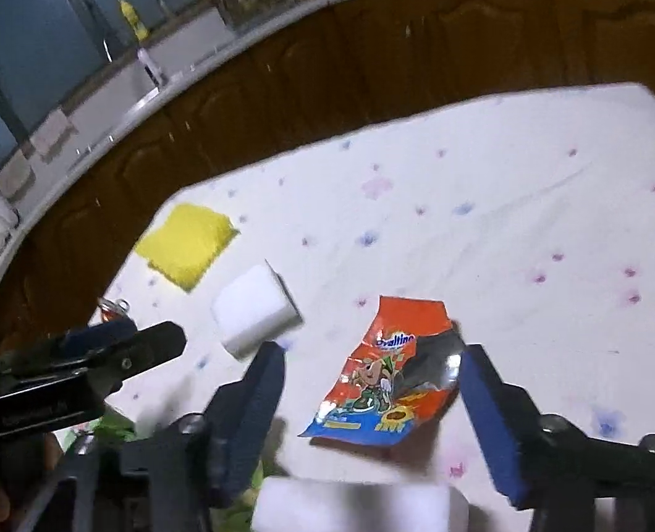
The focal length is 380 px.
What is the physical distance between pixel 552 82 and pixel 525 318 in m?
0.758

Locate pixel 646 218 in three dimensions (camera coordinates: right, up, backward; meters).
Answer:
(0.196, 0.028, -0.174)

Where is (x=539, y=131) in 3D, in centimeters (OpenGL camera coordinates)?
(17.8, 11.4, -27.2)

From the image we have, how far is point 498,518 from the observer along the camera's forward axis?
0.127m

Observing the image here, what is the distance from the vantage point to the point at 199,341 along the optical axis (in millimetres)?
304

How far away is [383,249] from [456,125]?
166 millimetres

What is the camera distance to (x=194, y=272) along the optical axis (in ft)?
1.214

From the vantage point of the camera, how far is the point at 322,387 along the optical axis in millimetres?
220

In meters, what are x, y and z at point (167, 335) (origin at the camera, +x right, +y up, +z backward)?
(-0.082, -0.036, -0.181)

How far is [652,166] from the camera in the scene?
189 mm

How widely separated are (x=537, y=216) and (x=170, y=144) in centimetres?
124.3

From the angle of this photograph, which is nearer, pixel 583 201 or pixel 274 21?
pixel 583 201

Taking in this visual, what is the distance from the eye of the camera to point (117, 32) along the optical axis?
4.267 feet

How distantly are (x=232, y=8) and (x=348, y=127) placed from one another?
0.771 m

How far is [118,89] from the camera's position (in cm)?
141.5

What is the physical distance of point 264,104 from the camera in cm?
125.6

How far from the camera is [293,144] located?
1.357m

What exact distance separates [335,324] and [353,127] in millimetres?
1300

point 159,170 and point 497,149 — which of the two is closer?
point 497,149

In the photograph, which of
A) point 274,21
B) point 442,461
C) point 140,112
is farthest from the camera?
point 274,21

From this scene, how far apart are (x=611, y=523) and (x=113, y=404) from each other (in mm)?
378

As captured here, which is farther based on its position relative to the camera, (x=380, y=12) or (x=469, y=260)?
(x=380, y=12)

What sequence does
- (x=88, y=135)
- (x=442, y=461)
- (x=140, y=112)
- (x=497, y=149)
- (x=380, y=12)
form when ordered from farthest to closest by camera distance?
(x=88, y=135), (x=140, y=112), (x=380, y=12), (x=497, y=149), (x=442, y=461)
